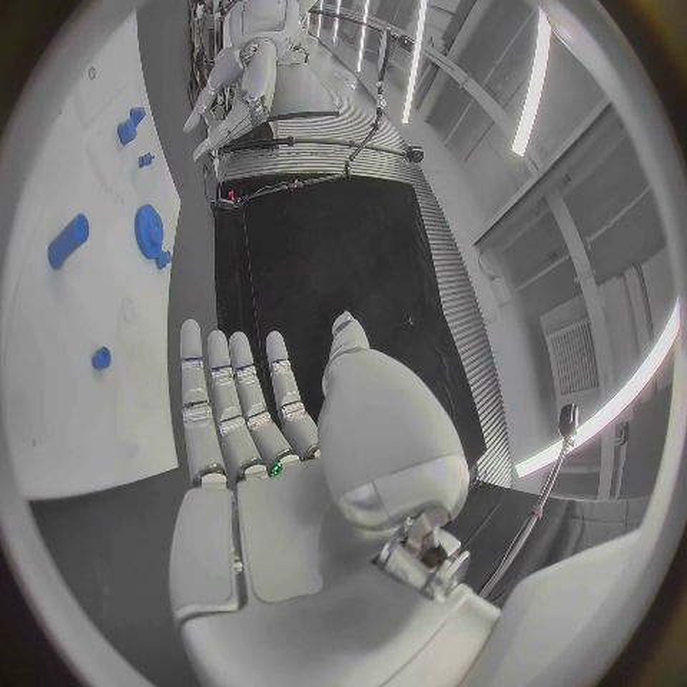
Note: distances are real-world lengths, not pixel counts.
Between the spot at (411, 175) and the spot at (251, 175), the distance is 1456 millimetres.
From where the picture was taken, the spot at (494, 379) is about 1388 millimetres away.
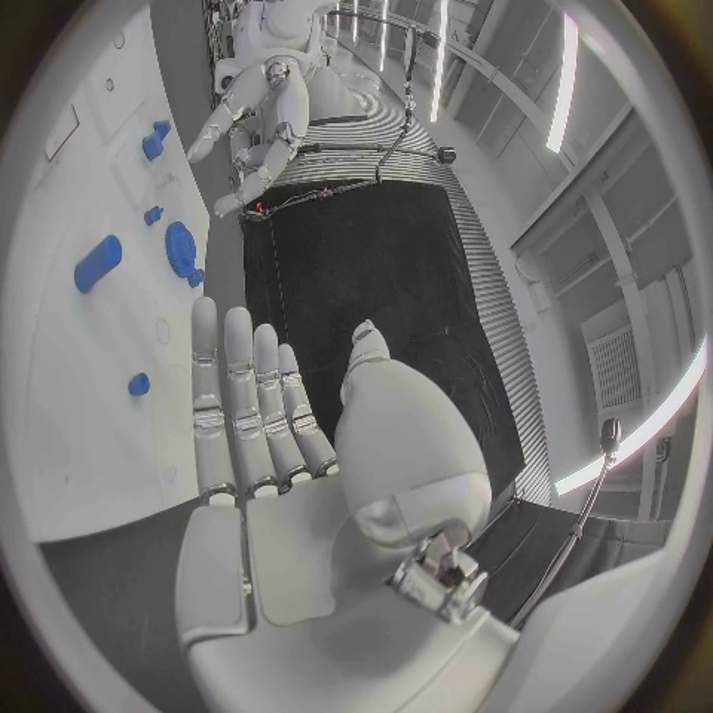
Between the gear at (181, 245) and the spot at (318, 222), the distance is 998 millimetres.
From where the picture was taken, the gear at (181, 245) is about 190 millimetres away.
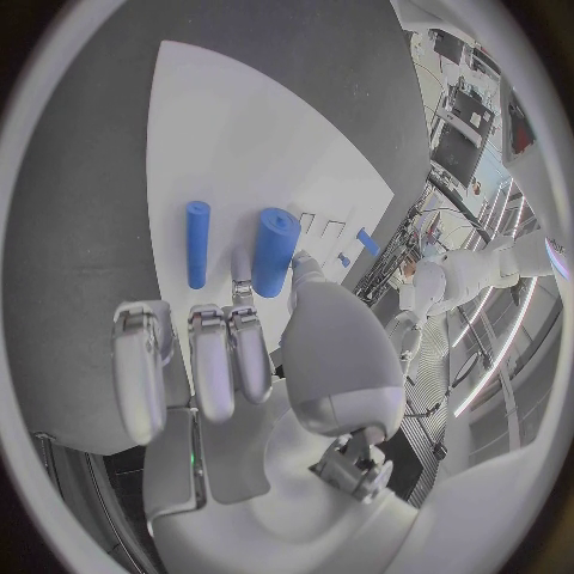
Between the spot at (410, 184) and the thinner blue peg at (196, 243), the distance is 517 millimetres.
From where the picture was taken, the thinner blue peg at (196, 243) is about 90 millimetres away.
